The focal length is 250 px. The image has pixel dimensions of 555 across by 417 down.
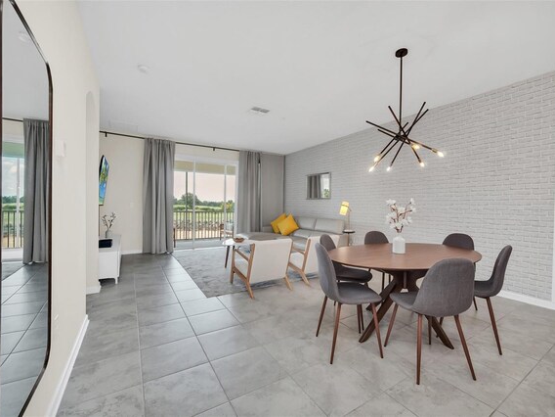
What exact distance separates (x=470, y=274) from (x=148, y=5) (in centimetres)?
326

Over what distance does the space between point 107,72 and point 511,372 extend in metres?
5.02

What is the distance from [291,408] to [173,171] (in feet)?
19.4

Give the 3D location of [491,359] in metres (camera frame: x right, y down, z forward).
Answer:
(1.75, 1.22, 1.96)

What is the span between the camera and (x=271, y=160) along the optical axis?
777 cm

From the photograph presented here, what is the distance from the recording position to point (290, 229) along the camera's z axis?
6.76 m

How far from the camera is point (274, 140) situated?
20.5 ft

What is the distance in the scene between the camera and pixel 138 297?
3.31 meters

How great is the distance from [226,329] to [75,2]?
3076 millimetres

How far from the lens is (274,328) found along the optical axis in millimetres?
2500

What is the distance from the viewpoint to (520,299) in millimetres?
3100

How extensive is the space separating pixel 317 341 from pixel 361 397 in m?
0.69

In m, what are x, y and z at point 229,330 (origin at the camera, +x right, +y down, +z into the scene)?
(-0.47, 1.20, 2.47)

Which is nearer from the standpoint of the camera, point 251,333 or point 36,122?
point 36,122

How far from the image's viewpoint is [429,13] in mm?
2025

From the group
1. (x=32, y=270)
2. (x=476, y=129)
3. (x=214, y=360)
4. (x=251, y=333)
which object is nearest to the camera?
(x=32, y=270)

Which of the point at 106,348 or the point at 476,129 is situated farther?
the point at 476,129

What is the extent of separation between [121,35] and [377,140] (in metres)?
4.32

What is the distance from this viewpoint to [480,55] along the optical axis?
257 centimetres

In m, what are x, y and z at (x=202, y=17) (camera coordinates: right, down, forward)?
(-0.65, -1.67, 2.20)

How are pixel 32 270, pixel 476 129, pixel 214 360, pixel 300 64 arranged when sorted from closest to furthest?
pixel 32 270 → pixel 214 360 → pixel 300 64 → pixel 476 129

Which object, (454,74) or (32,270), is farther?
(454,74)

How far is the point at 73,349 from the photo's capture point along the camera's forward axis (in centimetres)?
202
